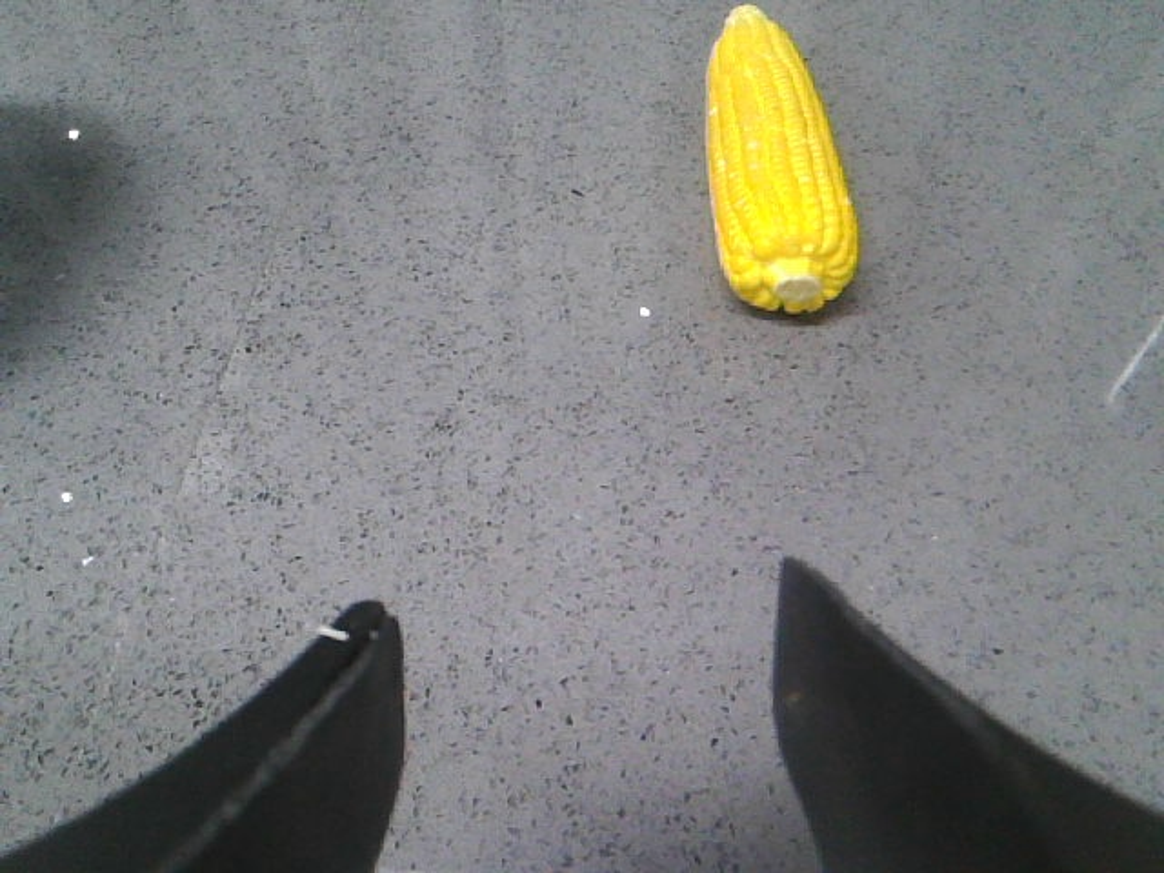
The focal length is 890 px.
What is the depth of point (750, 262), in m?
0.329
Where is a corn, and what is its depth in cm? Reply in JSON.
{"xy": [782, 208], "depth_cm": 32.5}
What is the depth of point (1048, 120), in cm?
42.6
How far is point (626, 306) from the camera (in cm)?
35.5
